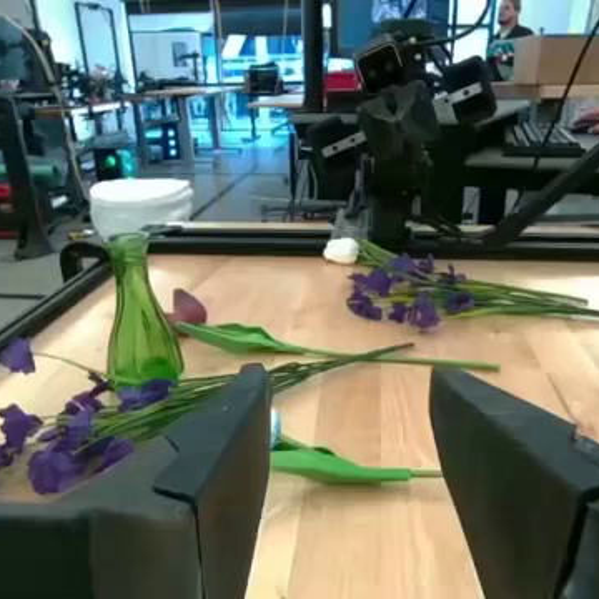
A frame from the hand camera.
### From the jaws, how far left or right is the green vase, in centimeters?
Left 14.4 cm

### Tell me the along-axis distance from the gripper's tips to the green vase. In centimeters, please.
30.9 cm

